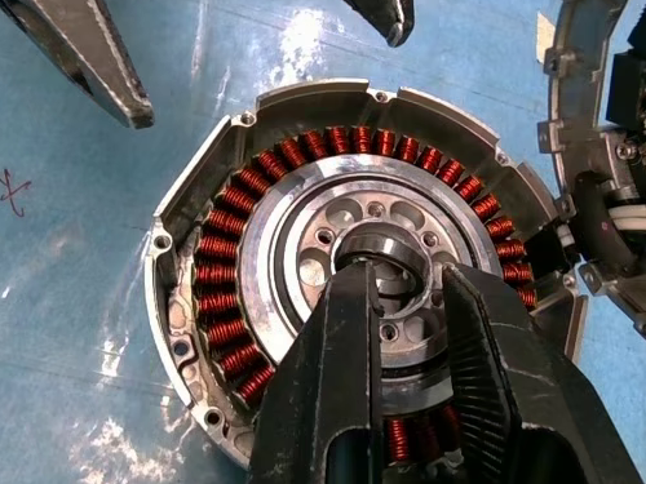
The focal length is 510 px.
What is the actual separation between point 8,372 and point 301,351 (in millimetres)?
80

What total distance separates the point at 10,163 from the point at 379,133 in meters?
0.095

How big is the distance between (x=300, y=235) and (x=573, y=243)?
6.2 centimetres

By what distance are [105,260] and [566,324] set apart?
0.366 ft

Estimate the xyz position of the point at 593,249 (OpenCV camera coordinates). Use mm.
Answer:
(59, 2, 107)

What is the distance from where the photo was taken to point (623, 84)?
0.316 ft

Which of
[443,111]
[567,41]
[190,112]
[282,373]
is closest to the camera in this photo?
[282,373]

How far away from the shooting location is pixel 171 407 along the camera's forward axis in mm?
120

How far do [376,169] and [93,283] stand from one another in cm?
7.4

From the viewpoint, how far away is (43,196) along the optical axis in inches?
5.22

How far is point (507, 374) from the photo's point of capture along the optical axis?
2.51 inches

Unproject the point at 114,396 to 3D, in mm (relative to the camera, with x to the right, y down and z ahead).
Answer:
(-47, 35, 119)

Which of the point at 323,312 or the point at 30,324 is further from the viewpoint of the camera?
the point at 30,324

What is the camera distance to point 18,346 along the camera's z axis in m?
0.119

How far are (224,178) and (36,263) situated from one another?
5.0cm

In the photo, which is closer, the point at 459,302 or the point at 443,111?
the point at 459,302

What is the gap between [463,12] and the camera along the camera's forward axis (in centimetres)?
19.6

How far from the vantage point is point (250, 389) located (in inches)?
3.85

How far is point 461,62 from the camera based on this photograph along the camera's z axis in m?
0.184

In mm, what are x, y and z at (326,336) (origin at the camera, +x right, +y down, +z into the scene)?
(1, 14, 74)

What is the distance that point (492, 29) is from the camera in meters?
0.195

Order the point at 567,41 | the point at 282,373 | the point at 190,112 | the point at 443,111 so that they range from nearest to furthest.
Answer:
1. the point at 282,373
2. the point at 567,41
3. the point at 443,111
4. the point at 190,112

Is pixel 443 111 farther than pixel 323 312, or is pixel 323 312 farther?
pixel 443 111
